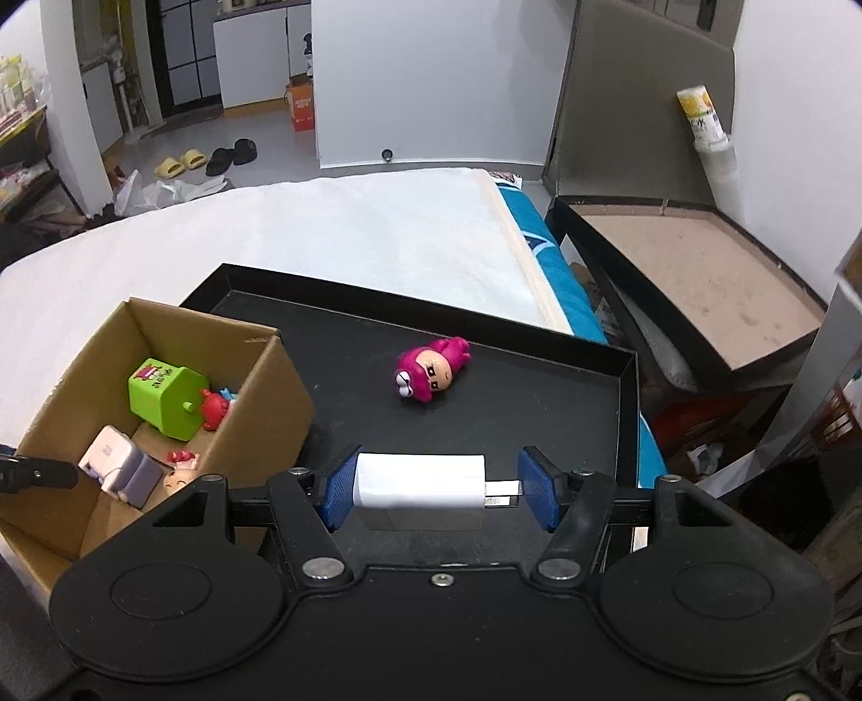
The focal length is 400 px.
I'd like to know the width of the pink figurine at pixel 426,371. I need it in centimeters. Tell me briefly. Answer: I'd say 3.7 centimetres.
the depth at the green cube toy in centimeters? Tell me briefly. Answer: Roughly 23.2 centimetres from the viewpoint.
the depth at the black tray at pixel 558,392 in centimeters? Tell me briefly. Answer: It's 32.3 centimetres away.
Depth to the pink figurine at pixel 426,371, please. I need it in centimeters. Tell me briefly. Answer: The depth is 29.5 centimetres.
